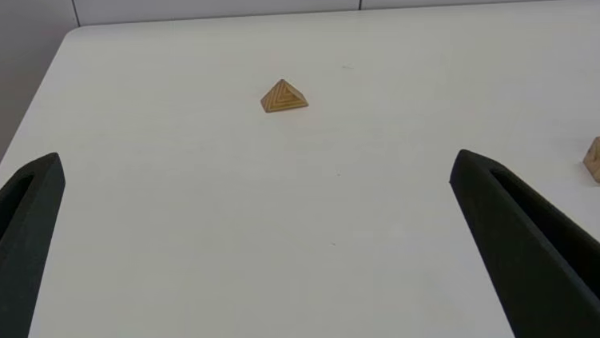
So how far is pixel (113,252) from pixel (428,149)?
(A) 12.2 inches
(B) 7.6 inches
A
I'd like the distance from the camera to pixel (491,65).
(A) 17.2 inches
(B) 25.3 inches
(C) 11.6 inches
B
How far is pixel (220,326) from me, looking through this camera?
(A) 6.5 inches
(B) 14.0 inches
B
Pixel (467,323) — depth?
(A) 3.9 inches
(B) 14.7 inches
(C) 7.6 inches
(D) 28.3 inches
B
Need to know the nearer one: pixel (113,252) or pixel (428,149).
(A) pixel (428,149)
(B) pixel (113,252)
B
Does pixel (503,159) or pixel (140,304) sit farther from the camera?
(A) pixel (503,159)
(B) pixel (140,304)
A
